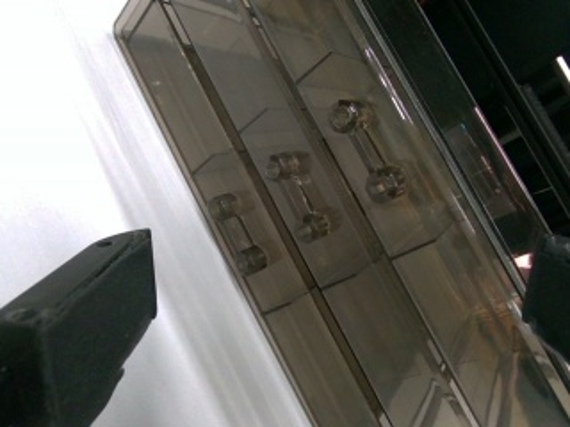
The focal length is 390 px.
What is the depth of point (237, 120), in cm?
15.9
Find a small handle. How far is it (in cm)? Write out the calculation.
Pixel: (225, 205)
Edges: (219, 197), (256, 271)
Apparent span = √((256 - 219)² + (271 - 197)²) = 83 px
True span ≈ 3.5 cm
Distance from the camera = focal length · true span / apparent span = 390 · 3.5 / 83 = 16.4 cm
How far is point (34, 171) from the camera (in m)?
0.132
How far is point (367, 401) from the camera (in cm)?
15.3
